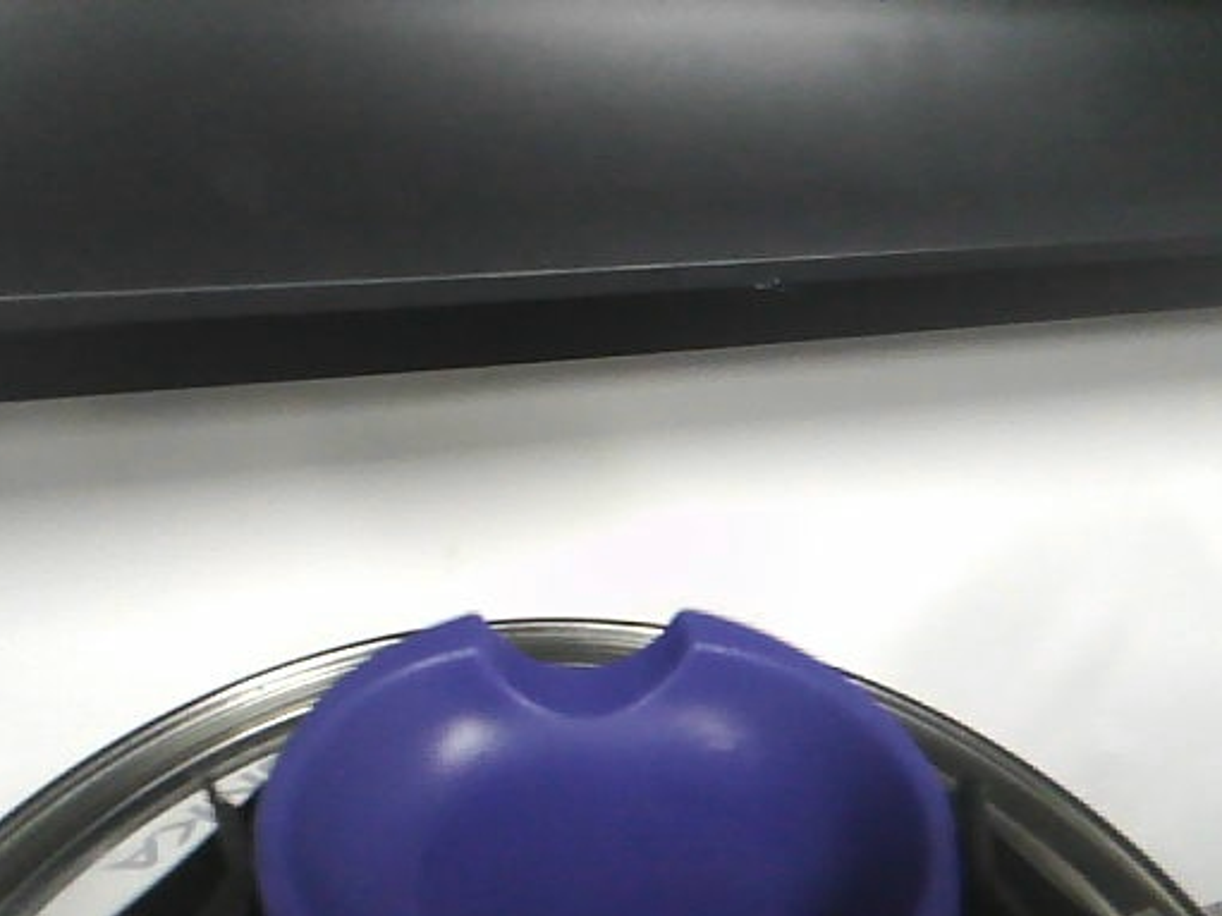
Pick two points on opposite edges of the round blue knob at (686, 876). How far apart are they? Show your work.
Actual size ≈ 5.9 cm
Opposite edges: (262, 886), (955, 871)
Size in the image = √((955 − 262)² + (886 − 871)²) = 693 px
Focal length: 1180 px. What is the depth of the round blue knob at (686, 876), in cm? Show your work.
Distance = focal length × actual size ÷ size in the image = 1180 × 5.9 ÷ 693 = 10.0 cm
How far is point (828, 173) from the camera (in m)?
0.288
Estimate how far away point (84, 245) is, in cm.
23.1
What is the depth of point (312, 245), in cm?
24.5
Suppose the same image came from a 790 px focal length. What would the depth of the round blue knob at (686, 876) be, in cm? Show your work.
Distance = focal length × actual size ÷ size in the image = 790 × 5.9 ÷ 693 = 6.7 cm
